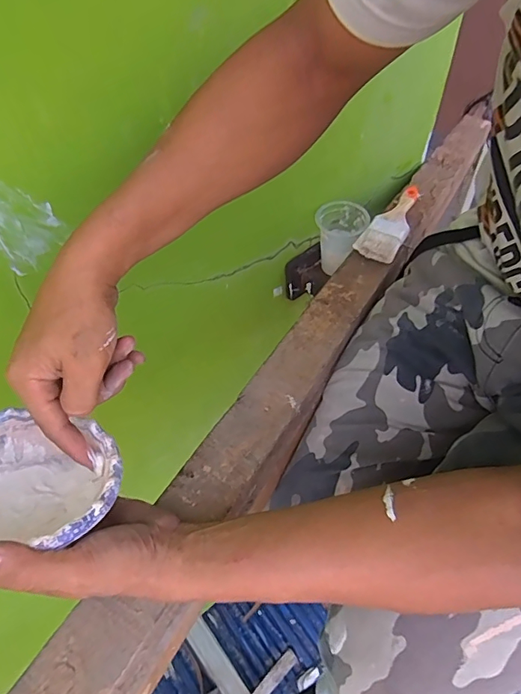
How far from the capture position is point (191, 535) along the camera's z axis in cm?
32.6

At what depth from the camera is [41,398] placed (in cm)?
31.8

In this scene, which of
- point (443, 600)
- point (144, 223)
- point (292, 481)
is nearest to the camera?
point (443, 600)

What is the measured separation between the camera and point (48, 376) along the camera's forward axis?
314 millimetres

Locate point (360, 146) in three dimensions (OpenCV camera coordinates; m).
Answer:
(0.134, -0.268, 0.618)

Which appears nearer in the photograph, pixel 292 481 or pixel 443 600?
pixel 443 600

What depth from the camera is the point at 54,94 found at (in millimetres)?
343

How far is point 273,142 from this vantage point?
0.355 meters

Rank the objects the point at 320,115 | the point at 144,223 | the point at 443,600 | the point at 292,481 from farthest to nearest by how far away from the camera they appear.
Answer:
the point at 292,481 > the point at 320,115 > the point at 144,223 > the point at 443,600

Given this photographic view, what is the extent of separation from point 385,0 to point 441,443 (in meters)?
0.364

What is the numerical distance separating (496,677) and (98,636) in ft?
0.891

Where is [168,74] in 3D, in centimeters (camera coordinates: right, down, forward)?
(-7.7, -22.9, 38.8)

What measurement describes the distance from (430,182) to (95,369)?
61.9cm

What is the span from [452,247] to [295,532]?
0.357 metres

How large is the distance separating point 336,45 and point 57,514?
15.48 inches

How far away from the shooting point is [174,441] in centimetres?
81.7

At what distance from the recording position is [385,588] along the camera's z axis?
29.1 centimetres

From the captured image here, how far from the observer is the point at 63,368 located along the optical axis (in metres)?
0.303

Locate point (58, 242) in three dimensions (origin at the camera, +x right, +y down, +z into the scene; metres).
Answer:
(-0.182, -0.094, 0.418)

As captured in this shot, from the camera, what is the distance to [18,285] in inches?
16.41

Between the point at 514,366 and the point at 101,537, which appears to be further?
the point at 514,366

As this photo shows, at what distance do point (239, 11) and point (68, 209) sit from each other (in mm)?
221

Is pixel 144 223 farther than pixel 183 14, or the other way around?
pixel 183 14
